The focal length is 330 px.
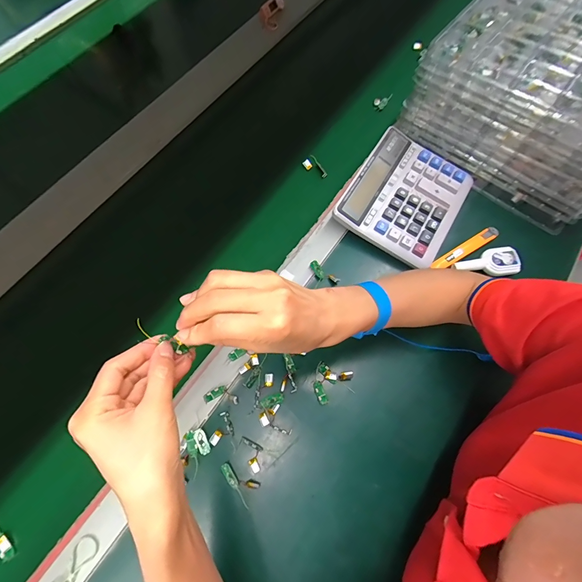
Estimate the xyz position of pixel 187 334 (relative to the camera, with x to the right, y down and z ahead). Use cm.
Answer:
(-8.1, 3.4, 25.6)

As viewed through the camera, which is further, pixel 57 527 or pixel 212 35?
pixel 212 35

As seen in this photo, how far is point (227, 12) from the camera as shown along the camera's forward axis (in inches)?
58.43

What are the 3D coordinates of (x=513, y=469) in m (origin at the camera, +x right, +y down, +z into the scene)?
(0.149, 0.119, 0.219)

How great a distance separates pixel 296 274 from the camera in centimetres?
47.0

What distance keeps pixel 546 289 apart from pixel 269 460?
0.34 m

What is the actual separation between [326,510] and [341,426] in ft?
0.29

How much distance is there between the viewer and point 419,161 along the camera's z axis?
19.68 inches

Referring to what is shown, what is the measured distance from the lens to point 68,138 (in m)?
0.94

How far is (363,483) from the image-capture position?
37.6cm

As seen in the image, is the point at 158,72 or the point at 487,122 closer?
the point at 487,122

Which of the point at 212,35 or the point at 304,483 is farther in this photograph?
the point at 212,35

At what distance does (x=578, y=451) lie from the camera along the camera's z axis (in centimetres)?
20.4

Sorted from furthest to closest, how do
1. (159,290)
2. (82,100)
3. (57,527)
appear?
(82,100) > (159,290) > (57,527)

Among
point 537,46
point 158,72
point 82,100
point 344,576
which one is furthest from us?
point 158,72

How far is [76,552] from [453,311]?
486mm

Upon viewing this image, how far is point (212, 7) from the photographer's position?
148.2cm

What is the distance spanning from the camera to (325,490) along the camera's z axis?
14.66 inches

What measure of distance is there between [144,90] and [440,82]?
100.1 centimetres

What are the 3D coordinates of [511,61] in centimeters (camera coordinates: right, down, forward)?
(28.1, -29.3, 41.7)

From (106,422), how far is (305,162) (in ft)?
1.52

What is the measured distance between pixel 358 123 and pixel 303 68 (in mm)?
436

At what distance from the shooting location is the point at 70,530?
0.36 metres
